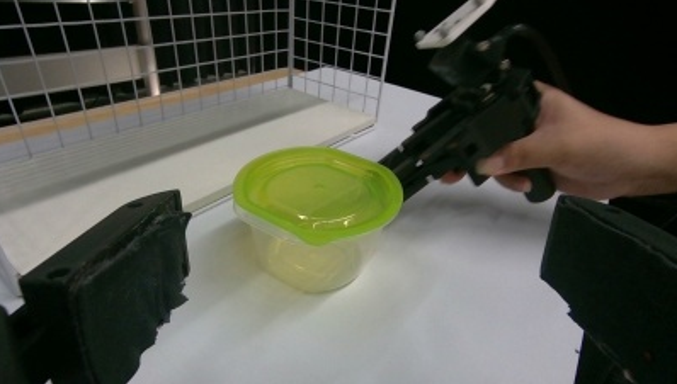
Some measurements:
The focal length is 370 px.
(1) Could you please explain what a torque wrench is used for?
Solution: A torque wrench is used to tighten bolts or nuts to a specific torque.
(2) Tell me the distance between the camera and the container at x=317, y=194. [cm] Answer in JSON.
Solution: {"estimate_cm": 24.0}
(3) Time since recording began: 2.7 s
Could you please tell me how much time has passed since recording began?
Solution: 2.7 seconds have passed since recording began.
(4) How far does the camera sit from pixel x=227, y=250 in cm? Answer in JSON.
Solution: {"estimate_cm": 26.6}
(5) Determine whether pixel x=135, y=298 is located at a distance greater than 10 cm from the camera. Answer in JSON.
Solution: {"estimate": false}
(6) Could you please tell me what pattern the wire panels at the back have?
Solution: A rectangular grid
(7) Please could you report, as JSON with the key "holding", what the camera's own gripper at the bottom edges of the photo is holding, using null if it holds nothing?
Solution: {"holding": null}
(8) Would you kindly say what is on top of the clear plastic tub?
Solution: A green lid
